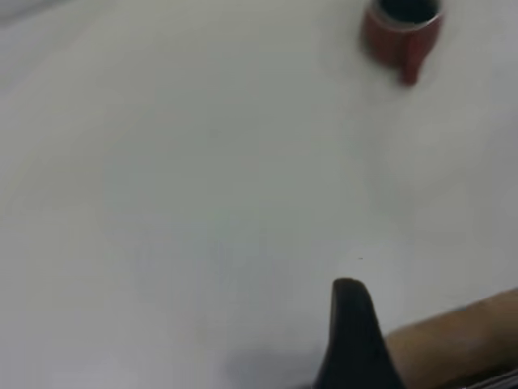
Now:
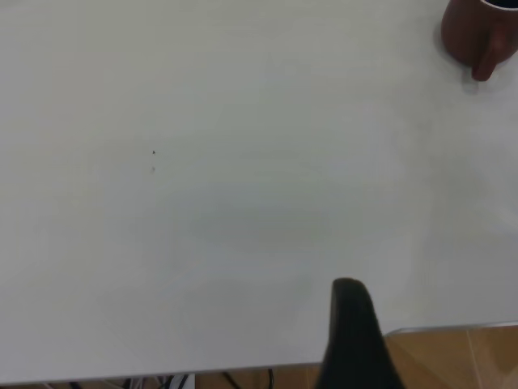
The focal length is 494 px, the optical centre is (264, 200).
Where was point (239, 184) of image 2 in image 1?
[224, 246]
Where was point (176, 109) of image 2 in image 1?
[146, 191]
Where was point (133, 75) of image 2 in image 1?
[96, 169]
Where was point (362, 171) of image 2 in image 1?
[324, 202]
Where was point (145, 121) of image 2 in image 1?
[123, 212]
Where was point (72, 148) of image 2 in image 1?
[69, 257]
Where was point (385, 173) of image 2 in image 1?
[344, 198]
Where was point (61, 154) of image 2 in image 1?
[62, 265]
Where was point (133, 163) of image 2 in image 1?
[127, 254]
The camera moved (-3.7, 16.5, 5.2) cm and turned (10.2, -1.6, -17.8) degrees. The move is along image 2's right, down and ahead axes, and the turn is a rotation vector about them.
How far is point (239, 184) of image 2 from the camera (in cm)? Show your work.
Match in image 1: (224, 246)
Lens distortion: small
Corrected for the turn = (224, 246) rotated by (-10.2, 1.6, 17.8) degrees = (210, 323)
Shift in y = 323 - 184 = 139 px
Pixels from centre = 323 - 200 = 123 px
Depth = (focal length × move down - pixels from centre × move ahead) / shift = (494 × 16.5 - 123 × 5.2) / 139 = (8151 - 639.6) / 139 = 7511.4 / 139 = 54.0 cm
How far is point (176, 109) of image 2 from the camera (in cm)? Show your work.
Match in image 1: (146, 191)
Lens distortion: small
Corrected for the turn = (146, 191) rotated by (-10.2, 1.6, 17.8) degrees = (154, 244)
Shift in y = 244 - 109 = 135 px
Pixels from centre = 244 - 200 = 44 px
Depth = (focal length × move down - pixels from centre × move ahead) / shift = (494 × 16.5 - 44 × 5.2) / 135 = (8151 - 228.8) / 135 = 7922.2 / 135 = 58.7 cm
